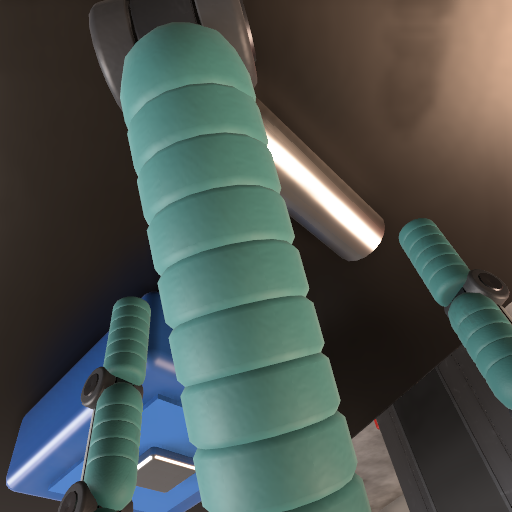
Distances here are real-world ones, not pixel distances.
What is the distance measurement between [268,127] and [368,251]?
85 mm

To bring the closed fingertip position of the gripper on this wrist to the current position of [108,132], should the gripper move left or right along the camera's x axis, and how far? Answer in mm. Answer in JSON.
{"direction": "left", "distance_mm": 65}

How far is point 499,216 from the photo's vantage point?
0.273 metres

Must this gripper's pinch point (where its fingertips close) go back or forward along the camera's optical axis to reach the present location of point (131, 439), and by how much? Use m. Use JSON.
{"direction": "back", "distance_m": 0.024}

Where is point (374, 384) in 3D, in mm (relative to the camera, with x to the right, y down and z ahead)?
(94, 102, 368)

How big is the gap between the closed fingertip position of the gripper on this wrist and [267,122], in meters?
0.039

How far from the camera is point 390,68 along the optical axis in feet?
0.683

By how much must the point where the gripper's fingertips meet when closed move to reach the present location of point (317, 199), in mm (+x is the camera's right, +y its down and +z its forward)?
(30, -5, 37)

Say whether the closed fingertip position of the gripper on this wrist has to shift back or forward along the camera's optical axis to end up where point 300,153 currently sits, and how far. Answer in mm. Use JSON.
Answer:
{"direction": "forward", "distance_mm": 28}

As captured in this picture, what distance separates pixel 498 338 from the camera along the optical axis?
0.463ft

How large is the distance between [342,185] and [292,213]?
27 mm

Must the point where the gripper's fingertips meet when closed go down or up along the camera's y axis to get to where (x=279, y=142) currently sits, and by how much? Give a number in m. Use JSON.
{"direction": "up", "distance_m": 0.027}

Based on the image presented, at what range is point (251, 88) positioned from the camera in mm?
54

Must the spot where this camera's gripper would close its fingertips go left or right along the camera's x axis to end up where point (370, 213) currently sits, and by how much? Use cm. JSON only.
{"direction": "right", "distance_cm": 5.9}

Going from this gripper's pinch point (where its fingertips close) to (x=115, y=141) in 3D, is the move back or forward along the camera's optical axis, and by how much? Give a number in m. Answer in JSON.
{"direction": "forward", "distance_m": 0.038}

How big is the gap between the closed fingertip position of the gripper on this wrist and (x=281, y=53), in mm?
71

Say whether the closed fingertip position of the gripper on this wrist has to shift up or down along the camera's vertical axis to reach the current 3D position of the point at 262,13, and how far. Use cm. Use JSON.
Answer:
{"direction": "up", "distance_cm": 7.7}

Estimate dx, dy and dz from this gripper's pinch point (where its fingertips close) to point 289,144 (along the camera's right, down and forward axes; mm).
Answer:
(16, -27, 24)

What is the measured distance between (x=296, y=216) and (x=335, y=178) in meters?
0.025

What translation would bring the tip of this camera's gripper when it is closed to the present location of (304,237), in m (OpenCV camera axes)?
(0.029, 0.010, 0.089)
